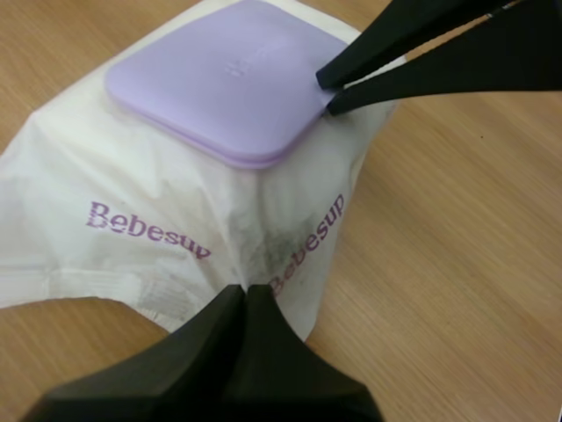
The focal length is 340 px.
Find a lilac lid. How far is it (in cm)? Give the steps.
Pixel: (226, 83)
Opposite edges: (161, 37), (317, 119)
Apparent span = sqrt((317 - 161)**2 + (119 - 37)**2) = 176 px
Real span ~ 6.8 cm
Depth = focal length * real span / apparent span = 340 * 6.8 / 176 = 13.1 cm
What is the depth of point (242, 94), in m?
0.123
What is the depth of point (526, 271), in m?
0.228
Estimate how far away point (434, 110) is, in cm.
29.3
